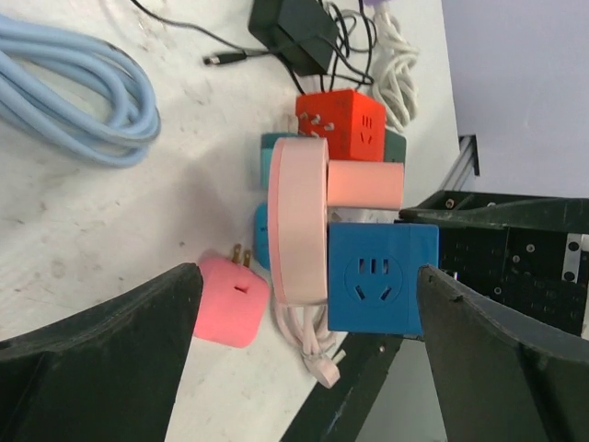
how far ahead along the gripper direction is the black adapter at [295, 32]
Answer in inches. 8.7 inches or so.
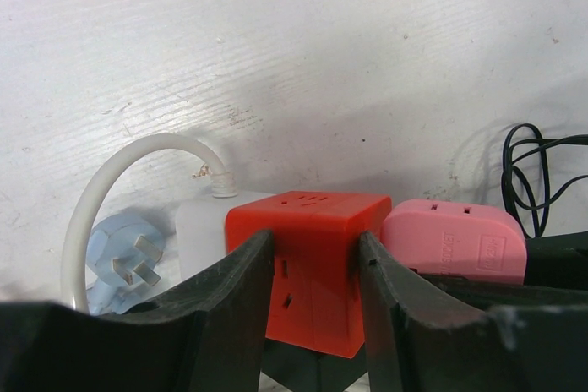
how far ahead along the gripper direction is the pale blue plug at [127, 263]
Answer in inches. 0.4 inches or so.
